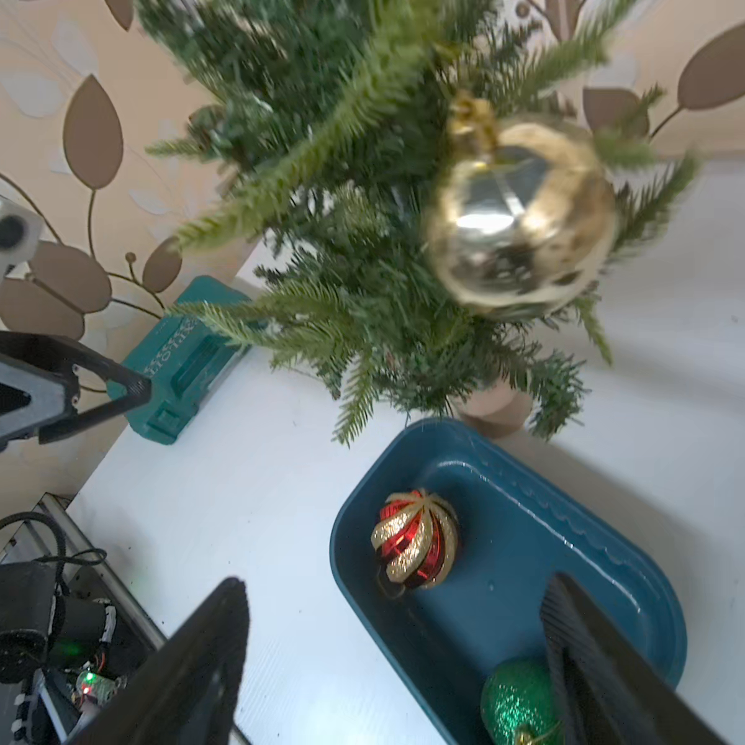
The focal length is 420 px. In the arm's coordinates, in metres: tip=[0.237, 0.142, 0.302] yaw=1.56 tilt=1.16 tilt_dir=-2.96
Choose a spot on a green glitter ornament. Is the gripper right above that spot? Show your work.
Green glitter ornament: at (514, 703)
Where the gripper would land: (552, 679)
Error right in the picture ≈ -0.024 m
Error up in the picture ≈ -0.013 m
Picture right, in the arm's axes = (cos(yaw), sin(yaw)) = (cos(1.56), sin(1.56)) = (0.011, 1.000)
Picture up, in the arm's axes = (-sin(yaw), cos(yaw)) = (-1.000, 0.011)
Move = error right × picture right + error up × picture up = -0.024 × (0.011, 1.000) + (-0.013) × (-1.000, 0.011) = (0.013, -0.024) m
New position = tip + move = (0.237, 0.142) + (0.013, -0.024) = (0.250, 0.118) m
Length of the move = √(0.013² + (-0.024)²) = 0.027 m
Lined up (within 0.02 m)? 0.027 ≥ 0.02, so no
